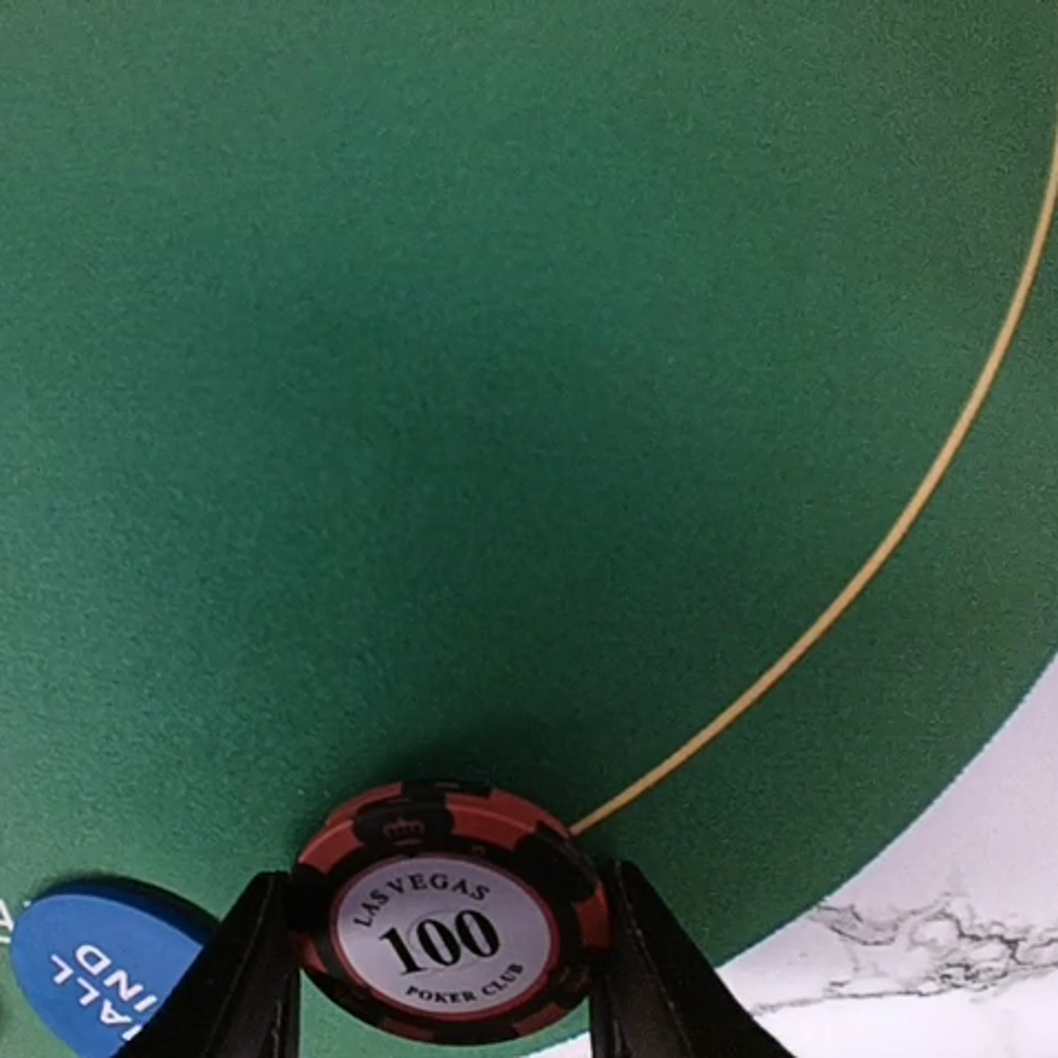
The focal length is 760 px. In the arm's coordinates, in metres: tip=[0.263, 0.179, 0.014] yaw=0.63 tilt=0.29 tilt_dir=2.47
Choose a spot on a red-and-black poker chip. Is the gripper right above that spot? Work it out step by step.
Red-and-black poker chip: at (452, 915)
Where the gripper would land: (444, 907)
Offset right in the picture ~ 0.001 m
Offset up in the picture ~ 0.009 m
Picture right, in the arm's axes = (cos(yaw), sin(yaw)) = (cos(0.63), sin(0.63)) = (0.808, 0.589)
Picture up, in the arm's axes = (-sin(yaw), cos(yaw)) = (-0.589, 0.808)
Move = offset right * picture right + offset up * picture up = 0.001 * (0.808, 0.589) + 0.009 * (-0.589, 0.808) = (-0.004, 0.008) m
Goal = tip + move = (0.263, 0.179) + (-0.004, 0.008) = (0.259, 0.187) m
Length of the move = sqrt((-0.004)**2 + 0.008**2) = 0.009 m
Lined up (within 0.02 m)? 0.009 < 0.02, so yes
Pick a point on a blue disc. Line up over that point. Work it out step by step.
Blue disc: at (102, 964)
Where the gripper would land: (444, 907)
Offset right in the picture ~ -0.056 m
Offset up in the picture ~ -0.020 m
Picture right, in the arm's axes = (cos(yaw), sin(yaw)) = (cos(0.63), sin(0.63)) = (0.808, 0.589)
Picture up, in the arm's axes = (-sin(yaw), cos(yaw)) = (-0.589, 0.808)
Move = offset right * picture right + offset up * picture up = -0.056 * (0.808, 0.589) + (-0.020) * (-0.589, 0.808) = (-0.033, -0.049) m
Goal = tip + move = (0.263, 0.179) + (-0.033, -0.049) = (0.230, 0.130) m
Length of the move = sqrt((-0.033)**2 + (-0.049)**2) = 0.059 m
Lined up before the move (within 0.02 m)? 0.059 >= 0.02, so no
